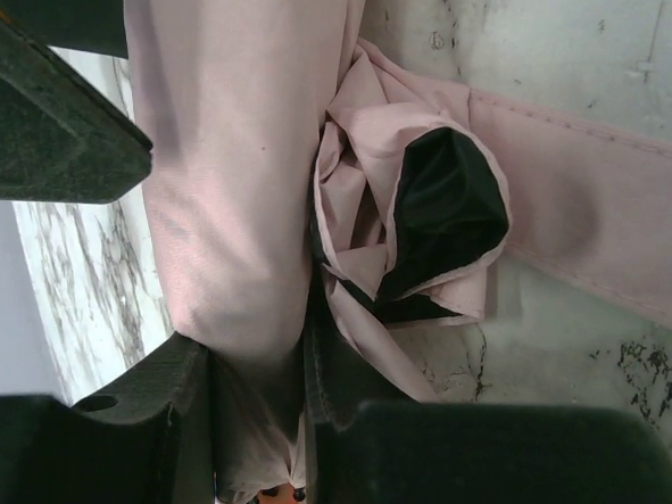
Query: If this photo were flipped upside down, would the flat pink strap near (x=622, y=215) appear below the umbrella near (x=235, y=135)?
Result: no
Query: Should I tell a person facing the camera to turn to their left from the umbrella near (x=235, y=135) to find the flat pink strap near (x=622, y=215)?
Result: yes
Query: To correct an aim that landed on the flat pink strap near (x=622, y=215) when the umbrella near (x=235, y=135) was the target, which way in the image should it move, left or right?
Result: left
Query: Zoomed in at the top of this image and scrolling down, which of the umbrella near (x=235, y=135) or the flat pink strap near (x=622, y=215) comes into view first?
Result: the umbrella
